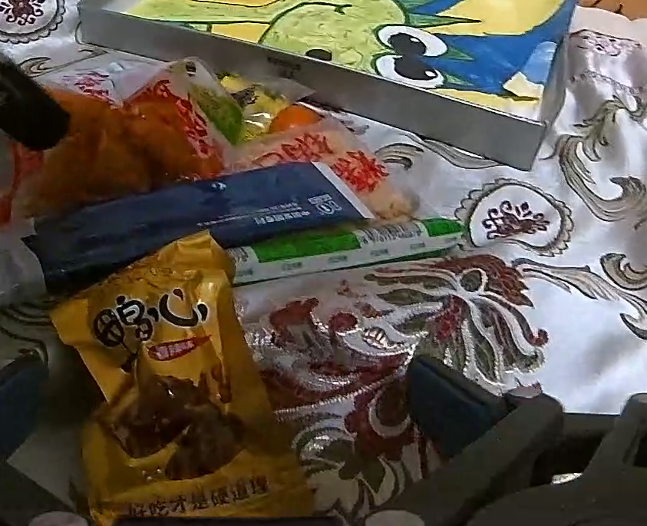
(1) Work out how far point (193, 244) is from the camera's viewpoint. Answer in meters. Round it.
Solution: 0.20 meters, roughly.
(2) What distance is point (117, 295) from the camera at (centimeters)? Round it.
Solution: The camera is 18 centimeters from point (117, 295).
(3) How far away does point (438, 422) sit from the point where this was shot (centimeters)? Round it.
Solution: The camera is 12 centimeters from point (438, 422).
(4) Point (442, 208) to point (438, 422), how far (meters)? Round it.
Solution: Best guess: 0.19 meters.
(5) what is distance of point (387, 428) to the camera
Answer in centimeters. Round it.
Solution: The camera is 18 centimeters from point (387, 428).
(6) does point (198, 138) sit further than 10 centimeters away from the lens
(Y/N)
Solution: Y.
